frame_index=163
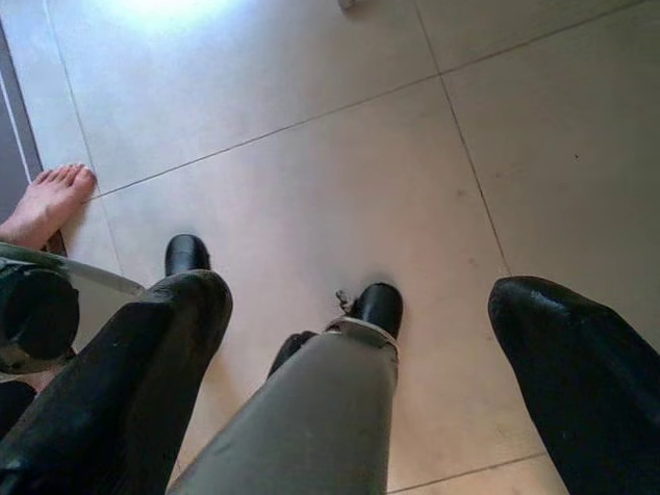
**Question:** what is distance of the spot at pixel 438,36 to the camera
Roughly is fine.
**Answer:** 608mm

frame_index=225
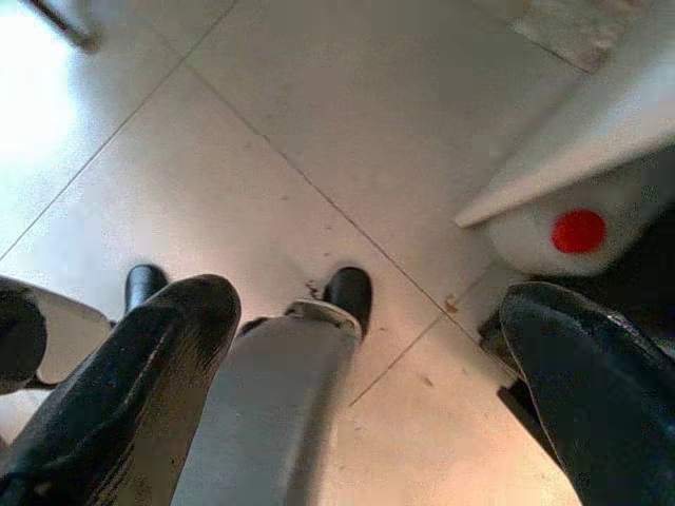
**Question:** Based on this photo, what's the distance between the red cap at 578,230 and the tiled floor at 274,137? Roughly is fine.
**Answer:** 443mm

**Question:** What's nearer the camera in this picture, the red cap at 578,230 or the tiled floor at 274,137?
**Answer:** the red cap

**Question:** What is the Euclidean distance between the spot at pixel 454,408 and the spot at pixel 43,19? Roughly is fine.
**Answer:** 904mm

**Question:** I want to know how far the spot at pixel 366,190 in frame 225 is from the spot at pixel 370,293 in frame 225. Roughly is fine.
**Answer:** 156mm

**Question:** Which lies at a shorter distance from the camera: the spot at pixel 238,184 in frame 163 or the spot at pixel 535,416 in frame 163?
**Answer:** the spot at pixel 535,416 in frame 163

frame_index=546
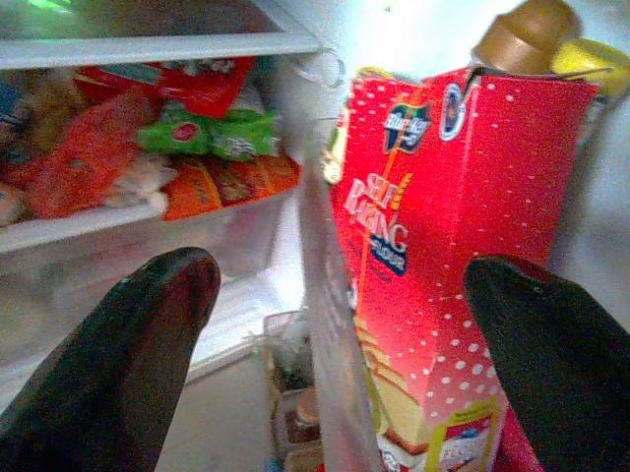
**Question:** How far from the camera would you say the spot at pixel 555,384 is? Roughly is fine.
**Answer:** 75mm

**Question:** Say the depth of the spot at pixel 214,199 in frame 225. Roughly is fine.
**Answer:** 671mm

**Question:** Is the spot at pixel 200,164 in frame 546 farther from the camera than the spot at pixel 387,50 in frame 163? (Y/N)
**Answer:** N

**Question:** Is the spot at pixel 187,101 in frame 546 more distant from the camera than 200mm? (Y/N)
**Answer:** Y

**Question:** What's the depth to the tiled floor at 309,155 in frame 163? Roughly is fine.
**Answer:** 629mm

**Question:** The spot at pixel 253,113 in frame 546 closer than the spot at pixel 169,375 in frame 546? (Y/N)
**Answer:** N

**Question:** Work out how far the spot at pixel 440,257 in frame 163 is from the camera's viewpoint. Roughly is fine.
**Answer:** 601mm

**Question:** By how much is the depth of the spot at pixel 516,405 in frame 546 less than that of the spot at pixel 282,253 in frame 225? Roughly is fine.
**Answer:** 577mm

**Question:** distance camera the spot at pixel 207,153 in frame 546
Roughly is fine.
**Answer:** 495mm

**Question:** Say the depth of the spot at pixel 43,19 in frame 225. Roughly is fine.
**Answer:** 701mm

